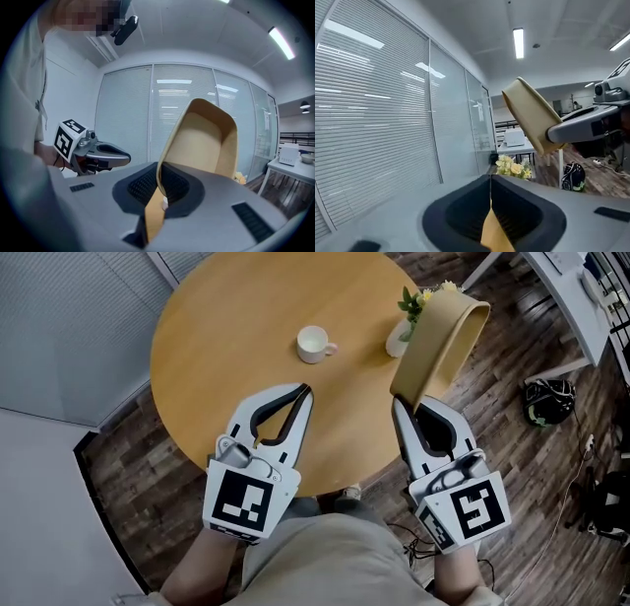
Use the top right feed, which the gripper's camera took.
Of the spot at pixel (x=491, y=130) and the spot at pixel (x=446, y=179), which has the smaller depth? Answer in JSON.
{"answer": "spot at pixel (x=446, y=179)"}
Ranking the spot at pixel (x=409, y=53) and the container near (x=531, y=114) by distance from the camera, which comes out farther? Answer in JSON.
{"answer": "spot at pixel (x=409, y=53)"}
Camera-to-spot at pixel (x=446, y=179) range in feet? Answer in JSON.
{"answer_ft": 4.5}
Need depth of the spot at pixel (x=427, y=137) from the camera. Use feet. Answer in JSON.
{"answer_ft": 3.9}
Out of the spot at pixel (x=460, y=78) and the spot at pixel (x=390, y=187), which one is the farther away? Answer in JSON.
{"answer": "spot at pixel (x=460, y=78)"}
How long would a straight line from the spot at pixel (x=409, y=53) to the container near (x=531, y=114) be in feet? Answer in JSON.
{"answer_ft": 4.2}
